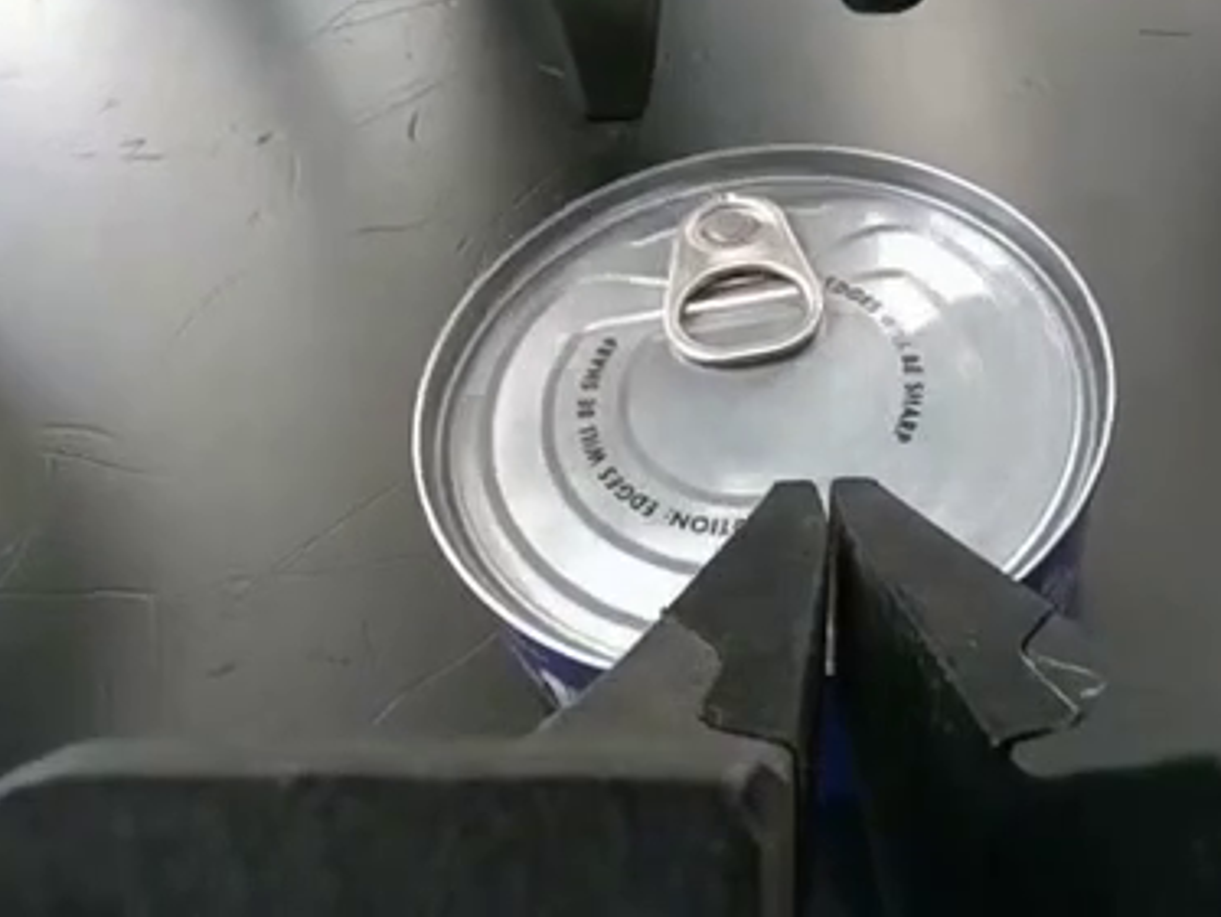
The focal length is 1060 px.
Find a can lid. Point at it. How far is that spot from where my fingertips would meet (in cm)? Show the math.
Where the fingertips would meet: at (828, 525), depth ~ 11.0 cm
Can lid: at (791, 311), depth ~ 13.6 cm
Ahead = object depth - fingertip depth = 13.6 - 11.0 = 2.6 cm
Right of the fingertips ~ -0.2 cm
Down from the fingertips ~ -2.3 cm
Straight-line distance = sqrt(ahead**2 + right**2 + down**2) = sqrt(2.6**2 + (-0.2)**2 + (-2.3)**2) = 3.5 cm
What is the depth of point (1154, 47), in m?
0.225
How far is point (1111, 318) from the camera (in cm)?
17.1
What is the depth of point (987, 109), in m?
0.218
